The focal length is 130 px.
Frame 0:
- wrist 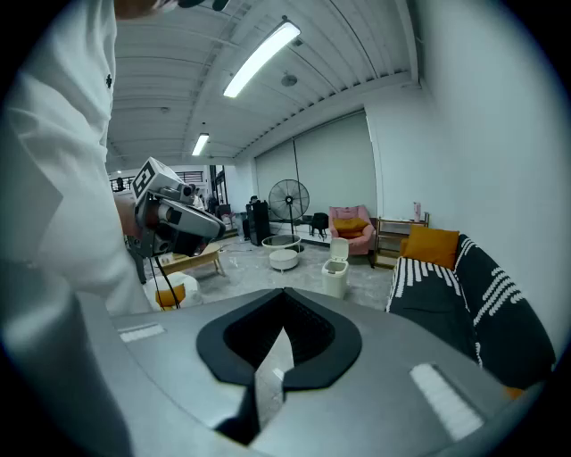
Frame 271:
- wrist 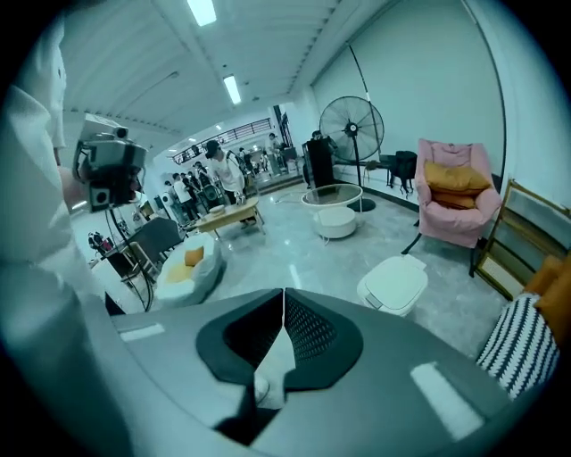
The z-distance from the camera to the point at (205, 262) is 3.6 ft.
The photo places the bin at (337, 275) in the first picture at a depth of 3.5 ft.
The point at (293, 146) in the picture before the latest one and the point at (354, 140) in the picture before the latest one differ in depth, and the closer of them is the point at (354, 140) in the picture before the latest one.
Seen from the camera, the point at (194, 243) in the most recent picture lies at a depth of 4.4 ft.
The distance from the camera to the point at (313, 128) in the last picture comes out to 10.2 ft.
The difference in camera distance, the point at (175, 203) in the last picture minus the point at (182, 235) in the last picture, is 7.9 ft.
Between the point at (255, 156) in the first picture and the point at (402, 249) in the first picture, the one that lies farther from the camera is the point at (255, 156) in the first picture.
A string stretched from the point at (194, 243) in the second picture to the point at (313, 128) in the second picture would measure 12.2 ft.
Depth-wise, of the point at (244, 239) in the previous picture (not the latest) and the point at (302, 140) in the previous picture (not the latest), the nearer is the point at (302, 140) in the previous picture (not the latest).
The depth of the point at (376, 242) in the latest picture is 3.7 ft.
